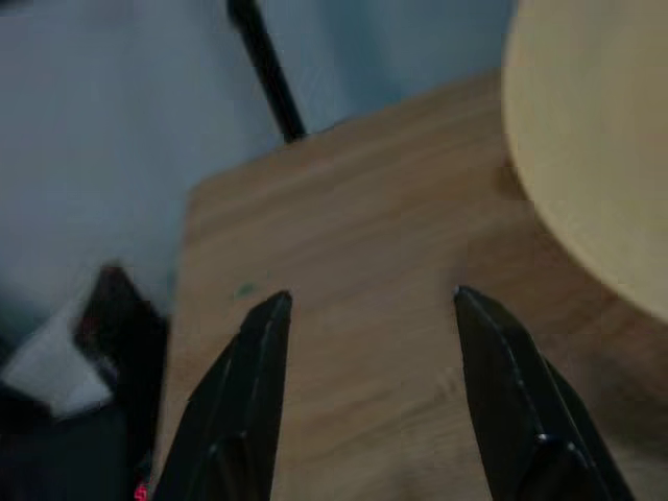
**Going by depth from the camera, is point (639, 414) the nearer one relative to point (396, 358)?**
Yes.

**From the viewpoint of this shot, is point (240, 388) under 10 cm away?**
Yes.

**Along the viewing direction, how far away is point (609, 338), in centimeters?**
About 23.6 cm.

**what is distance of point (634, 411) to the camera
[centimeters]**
About 20.2 cm.

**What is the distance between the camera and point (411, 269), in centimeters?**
About 33.3 cm.

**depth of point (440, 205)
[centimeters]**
About 39.1 cm.

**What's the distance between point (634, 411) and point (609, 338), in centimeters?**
About 4.4 cm.

